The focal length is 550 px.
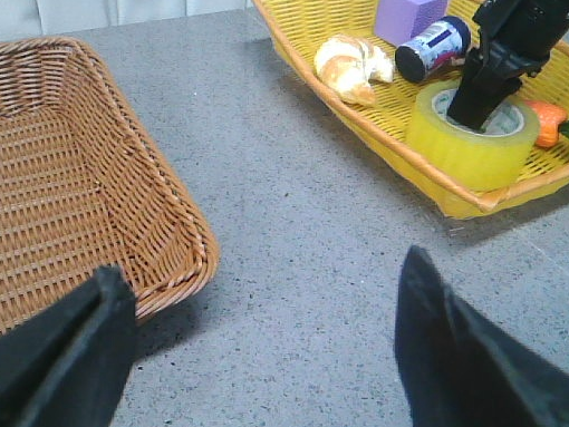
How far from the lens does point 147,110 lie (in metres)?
0.559

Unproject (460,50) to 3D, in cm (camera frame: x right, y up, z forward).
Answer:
(19.8, 18.4, 61.4)

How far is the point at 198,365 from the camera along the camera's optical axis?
1.144 ft

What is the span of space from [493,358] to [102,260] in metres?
0.348

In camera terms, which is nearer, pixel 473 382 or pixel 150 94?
pixel 473 382

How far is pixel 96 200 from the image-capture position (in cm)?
43.4

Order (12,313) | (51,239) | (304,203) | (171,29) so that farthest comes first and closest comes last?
(171,29) > (304,203) > (51,239) > (12,313)

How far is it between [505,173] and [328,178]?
0.152 meters

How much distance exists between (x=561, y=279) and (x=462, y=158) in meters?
0.121

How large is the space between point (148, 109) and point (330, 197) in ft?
0.720

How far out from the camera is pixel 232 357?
35.5 centimetres

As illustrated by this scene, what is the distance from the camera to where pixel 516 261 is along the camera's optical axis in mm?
440

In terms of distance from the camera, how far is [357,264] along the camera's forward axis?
423mm

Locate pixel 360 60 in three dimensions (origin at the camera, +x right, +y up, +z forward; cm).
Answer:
(8.0, 16.0, 56.9)

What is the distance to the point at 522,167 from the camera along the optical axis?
489 mm

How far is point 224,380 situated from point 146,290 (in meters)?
0.081

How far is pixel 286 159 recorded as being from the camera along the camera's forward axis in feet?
1.688

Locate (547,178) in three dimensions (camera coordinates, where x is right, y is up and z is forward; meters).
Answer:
(0.215, 0.029, 0.452)

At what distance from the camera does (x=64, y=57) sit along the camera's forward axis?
0.507 metres

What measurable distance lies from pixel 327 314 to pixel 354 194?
13.6cm

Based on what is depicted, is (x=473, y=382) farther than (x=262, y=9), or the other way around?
(x=262, y=9)

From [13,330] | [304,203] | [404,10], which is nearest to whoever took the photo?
[13,330]

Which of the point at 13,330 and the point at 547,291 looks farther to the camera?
the point at 547,291
